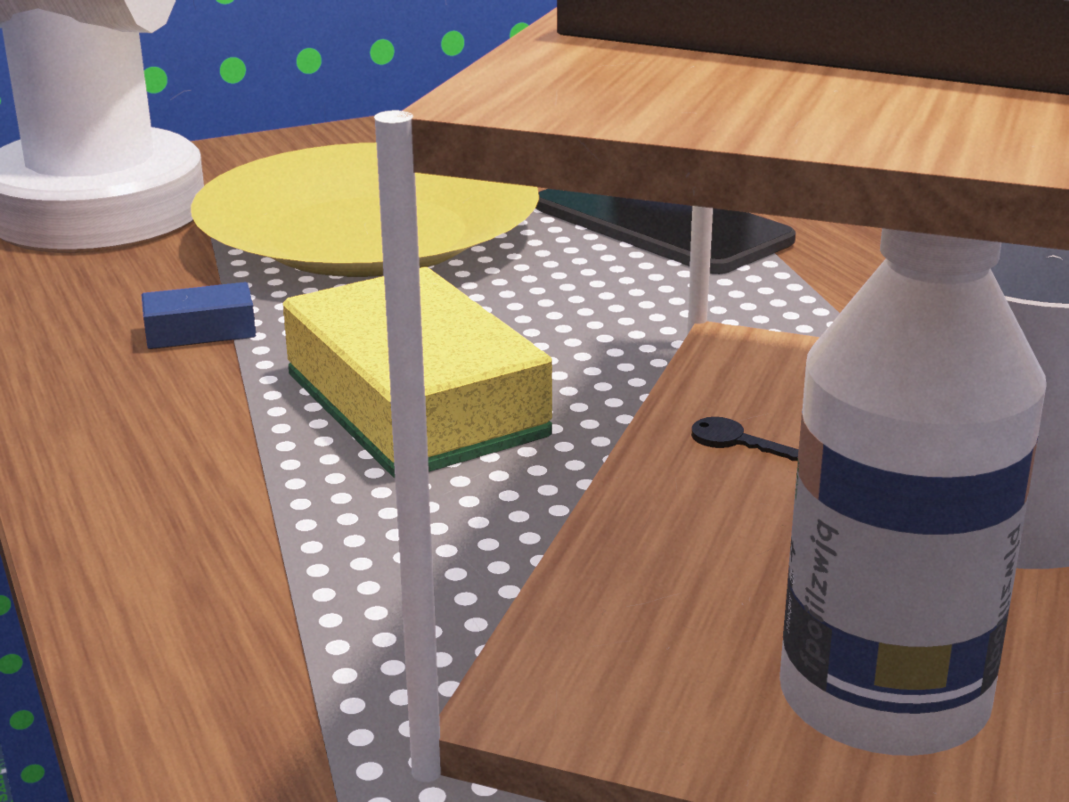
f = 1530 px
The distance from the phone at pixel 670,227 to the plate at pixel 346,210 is 181mm.
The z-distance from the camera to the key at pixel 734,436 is 591mm.
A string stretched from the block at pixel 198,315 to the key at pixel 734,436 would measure 260mm.
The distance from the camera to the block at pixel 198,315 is 698mm.
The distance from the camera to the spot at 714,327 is 686mm.
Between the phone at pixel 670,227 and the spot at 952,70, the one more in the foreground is the spot at 952,70.
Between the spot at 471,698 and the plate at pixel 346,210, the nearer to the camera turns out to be the spot at 471,698.
